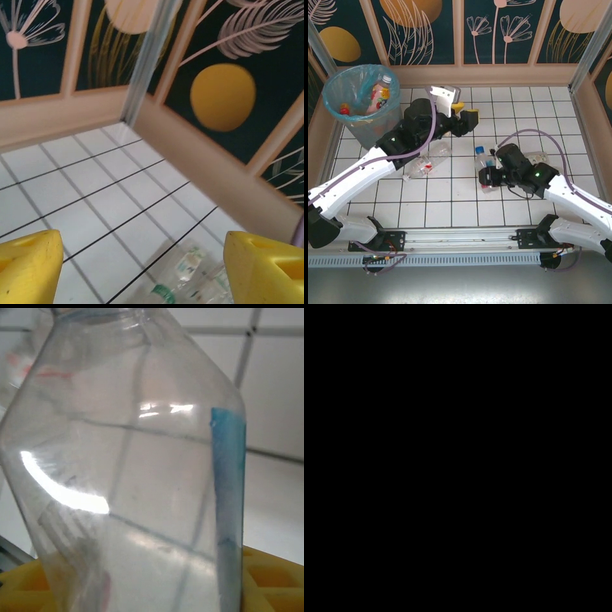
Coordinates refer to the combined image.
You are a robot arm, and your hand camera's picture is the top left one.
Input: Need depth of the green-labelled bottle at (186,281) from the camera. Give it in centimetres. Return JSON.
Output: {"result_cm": 43.2}
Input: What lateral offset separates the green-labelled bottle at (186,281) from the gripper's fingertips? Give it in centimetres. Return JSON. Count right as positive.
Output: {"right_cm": 7.7}
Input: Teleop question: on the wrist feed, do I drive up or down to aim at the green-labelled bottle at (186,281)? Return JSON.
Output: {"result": "down"}
